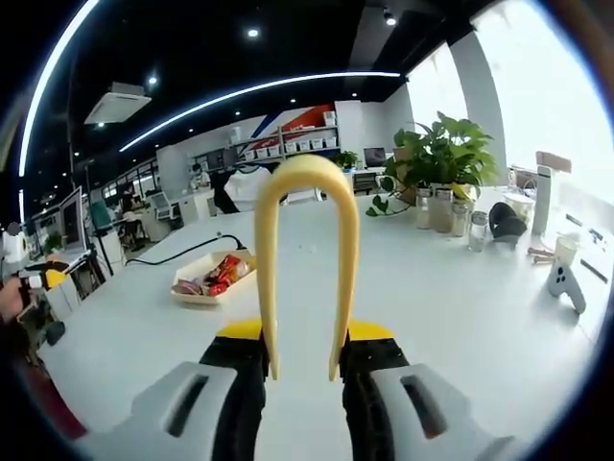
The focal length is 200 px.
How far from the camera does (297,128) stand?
462.5 cm

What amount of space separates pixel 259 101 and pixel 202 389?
5.217 metres

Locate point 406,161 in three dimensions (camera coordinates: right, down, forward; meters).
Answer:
(0.322, -0.214, 0.557)

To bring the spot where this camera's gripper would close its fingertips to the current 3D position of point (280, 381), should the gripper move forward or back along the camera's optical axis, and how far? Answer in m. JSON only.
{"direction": "forward", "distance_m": 0.056}

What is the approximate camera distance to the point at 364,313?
0.275 m

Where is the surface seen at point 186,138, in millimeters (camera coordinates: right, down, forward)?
(-3403, -2623, 4698)

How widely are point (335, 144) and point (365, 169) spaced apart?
1971mm

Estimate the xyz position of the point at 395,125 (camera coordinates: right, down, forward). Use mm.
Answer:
(2082, -2376, 3831)

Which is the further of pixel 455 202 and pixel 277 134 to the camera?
pixel 277 134

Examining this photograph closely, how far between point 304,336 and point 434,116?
352.8cm

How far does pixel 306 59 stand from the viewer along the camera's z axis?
8.244 ft

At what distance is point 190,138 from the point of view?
4704 mm

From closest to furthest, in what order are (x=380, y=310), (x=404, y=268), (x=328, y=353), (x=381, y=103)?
(x=328, y=353) → (x=380, y=310) → (x=404, y=268) → (x=381, y=103)

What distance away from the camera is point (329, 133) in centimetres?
442.8

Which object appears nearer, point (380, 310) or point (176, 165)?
point (380, 310)

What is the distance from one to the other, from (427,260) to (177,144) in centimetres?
647.5

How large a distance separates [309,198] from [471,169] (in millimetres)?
2114

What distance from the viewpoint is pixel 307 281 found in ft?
1.254

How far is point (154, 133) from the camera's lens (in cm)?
381.4

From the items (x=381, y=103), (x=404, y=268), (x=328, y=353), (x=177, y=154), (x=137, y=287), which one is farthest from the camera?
(x=177, y=154)

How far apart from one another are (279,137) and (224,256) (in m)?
4.714

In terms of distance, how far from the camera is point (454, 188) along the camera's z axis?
44.8 cm

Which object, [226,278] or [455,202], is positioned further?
[455,202]

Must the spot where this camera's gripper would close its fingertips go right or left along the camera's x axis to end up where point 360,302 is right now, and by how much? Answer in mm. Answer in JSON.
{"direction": "right", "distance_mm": 79}

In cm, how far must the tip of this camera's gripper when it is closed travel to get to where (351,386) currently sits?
7.3

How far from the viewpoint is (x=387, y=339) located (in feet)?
0.248

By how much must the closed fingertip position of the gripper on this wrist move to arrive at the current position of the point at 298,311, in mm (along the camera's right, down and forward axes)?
(-20, 75, 176)
